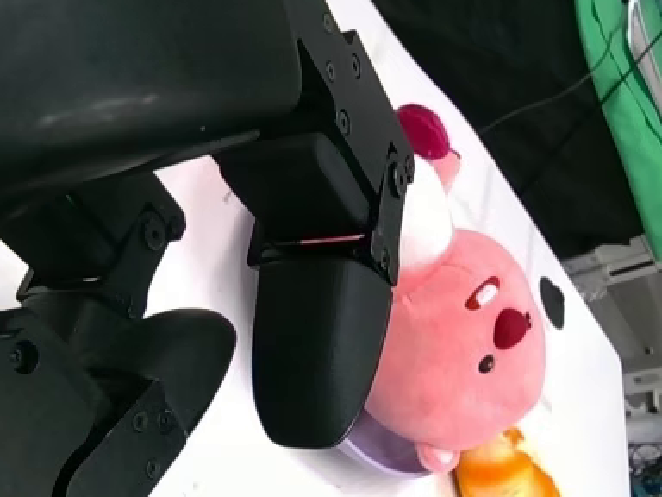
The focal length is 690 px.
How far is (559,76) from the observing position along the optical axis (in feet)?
3.036

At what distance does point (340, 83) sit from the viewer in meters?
0.124

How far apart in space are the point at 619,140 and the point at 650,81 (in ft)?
0.609

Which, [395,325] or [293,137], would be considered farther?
[395,325]

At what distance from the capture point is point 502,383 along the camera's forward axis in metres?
0.345

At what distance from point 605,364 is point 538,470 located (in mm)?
395

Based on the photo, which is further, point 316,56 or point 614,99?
point 614,99

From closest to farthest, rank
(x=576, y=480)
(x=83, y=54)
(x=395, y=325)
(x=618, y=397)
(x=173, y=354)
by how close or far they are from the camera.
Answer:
(x=83, y=54) → (x=173, y=354) → (x=395, y=325) → (x=576, y=480) → (x=618, y=397)

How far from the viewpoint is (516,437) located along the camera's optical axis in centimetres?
48.9

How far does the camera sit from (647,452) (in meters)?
2.691

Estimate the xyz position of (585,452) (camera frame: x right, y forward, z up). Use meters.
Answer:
(0.249, 0.663, -0.201)

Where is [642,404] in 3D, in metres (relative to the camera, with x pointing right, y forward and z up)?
(1.297, 2.838, -0.653)

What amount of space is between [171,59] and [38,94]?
0.055 feet

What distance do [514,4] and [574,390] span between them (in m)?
0.484

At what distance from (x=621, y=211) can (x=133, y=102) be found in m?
1.071

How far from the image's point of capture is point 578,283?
1134mm

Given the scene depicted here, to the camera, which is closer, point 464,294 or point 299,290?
point 299,290

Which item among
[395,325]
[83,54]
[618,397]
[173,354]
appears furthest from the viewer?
[618,397]

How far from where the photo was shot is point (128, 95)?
0.225 feet

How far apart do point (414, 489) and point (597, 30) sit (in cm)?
70.2

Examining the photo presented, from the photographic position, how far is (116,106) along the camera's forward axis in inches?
2.65

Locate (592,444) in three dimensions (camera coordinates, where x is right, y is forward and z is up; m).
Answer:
(0.264, 0.685, -0.198)

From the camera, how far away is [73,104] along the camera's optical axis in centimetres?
6.4
